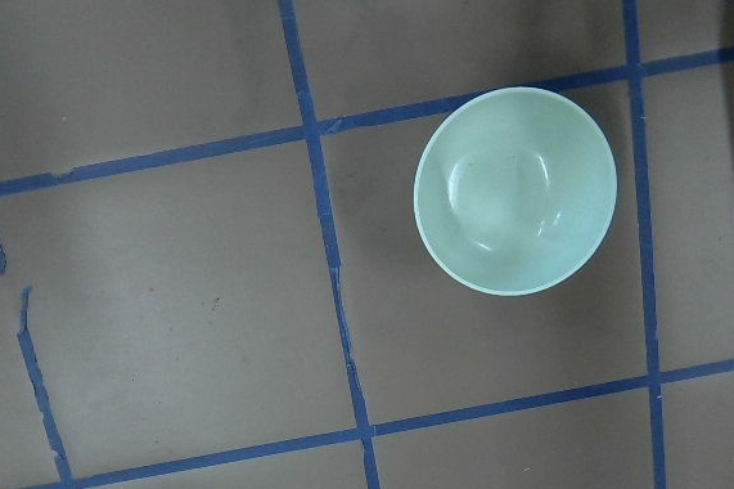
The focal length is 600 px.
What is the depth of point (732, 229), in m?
0.46
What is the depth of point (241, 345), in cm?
47.0
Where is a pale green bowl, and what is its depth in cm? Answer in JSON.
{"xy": [516, 191], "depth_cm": 44.6}
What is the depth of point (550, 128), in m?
0.41
